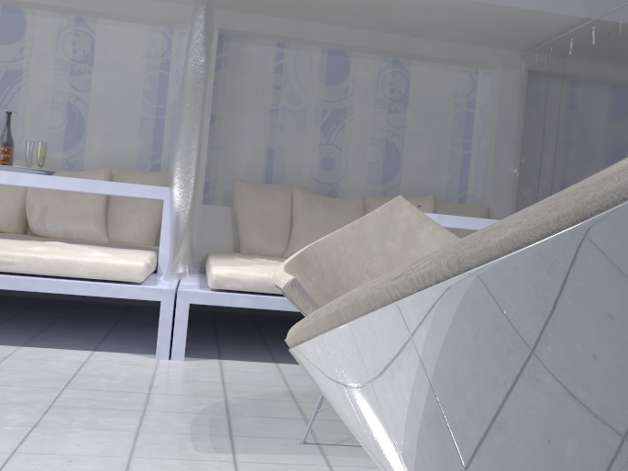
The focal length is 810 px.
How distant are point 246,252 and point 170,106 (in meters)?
1.15

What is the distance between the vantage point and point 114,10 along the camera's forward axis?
17.6ft

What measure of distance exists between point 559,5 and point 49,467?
397 centimetres

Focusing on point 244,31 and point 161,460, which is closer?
point 161,460

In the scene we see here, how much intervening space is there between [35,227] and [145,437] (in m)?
3.10

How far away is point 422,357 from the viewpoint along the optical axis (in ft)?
2.66

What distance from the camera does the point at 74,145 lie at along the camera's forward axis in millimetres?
5528

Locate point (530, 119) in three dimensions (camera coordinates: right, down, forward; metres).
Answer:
(1.47, -0.78, 5.46)

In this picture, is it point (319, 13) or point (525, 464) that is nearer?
point (525, 464)

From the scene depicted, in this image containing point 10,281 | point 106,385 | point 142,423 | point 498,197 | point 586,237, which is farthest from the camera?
point 498,197

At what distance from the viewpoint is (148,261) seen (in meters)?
3.64

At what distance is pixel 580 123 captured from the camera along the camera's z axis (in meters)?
4.71

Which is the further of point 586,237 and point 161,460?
point 161,460

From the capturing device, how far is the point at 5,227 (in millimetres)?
5132

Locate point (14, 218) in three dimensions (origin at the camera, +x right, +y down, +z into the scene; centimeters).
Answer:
(-187, -11, 515)

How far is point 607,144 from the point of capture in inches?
172

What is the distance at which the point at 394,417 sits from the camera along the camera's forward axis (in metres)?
0.88

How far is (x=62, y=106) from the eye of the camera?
5.51m

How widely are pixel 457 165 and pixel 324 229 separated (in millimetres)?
1219

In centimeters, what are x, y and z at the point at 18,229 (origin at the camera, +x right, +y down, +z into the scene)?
(-185, -4, 518)

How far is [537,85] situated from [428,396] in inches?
193

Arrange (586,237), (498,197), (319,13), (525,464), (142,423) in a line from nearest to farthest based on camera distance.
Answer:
(586,237)
(525,464)
(142,423)
(319,13)
(498,197)

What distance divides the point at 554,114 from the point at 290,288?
3.35 metres
